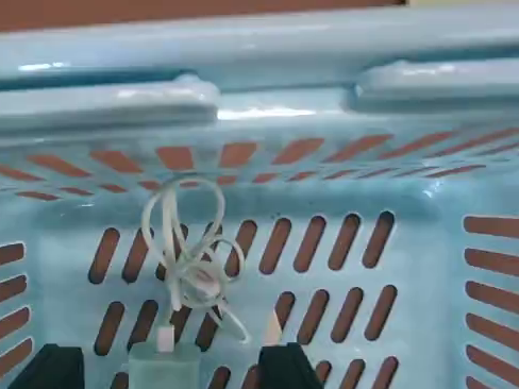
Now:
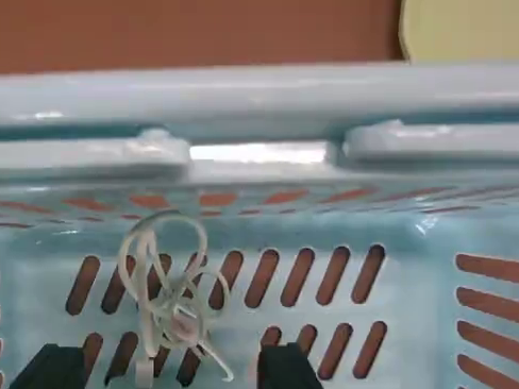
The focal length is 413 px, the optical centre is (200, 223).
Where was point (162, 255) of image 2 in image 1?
[179, 225]
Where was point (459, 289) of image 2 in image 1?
[467, 250]
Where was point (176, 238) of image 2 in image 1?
[193, 206]
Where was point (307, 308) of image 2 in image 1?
[320, 274]
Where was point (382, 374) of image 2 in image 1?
[392, 336]
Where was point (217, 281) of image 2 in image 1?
[232, 249]
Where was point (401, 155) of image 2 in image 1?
[408, 93]
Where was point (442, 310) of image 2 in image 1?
[451, 272]
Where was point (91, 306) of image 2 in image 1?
[113, 275]
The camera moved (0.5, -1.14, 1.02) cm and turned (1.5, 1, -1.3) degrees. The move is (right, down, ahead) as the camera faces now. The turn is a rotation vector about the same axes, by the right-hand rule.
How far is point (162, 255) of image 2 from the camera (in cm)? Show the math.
Same point in image 1: (179, 225)
Lens distortion: small
Without the rotation = (179, 225) rotated by (-1.5, -1, 1.3) degrees = (172, 235)
Disparity in y = 235 - 255 = -20 px
Pixels from centre = 235 - 223 = 12 px
Depth = (focal length · move down - pixels from centre · move ahead) / disparity = (413 · (-1.14) - 12 · 1.02) / (-20) = (-470.82 - 12.24) / (-20) = -483.06 / (-20) = 24.2 cm
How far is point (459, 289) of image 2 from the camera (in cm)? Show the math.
Same point in image 1: (467, 250)
Lens distortion: small
Without the rotation = (467, 250) rotated by (-1.5, -1, 1.3) degrees = (457, 266)
Disparity in y = 266 - 289 = -23 px
Pixels from centre = 266 - 223 = 43 px
Depth = (focal length · move down - pixels from centre · move ahead) / disparity = (413 · (-1.14) - 43 · 1.02) / (-23) = (-470.82 - 43.86) / (-23) = -514.68 / (-23) = 22.4 cm
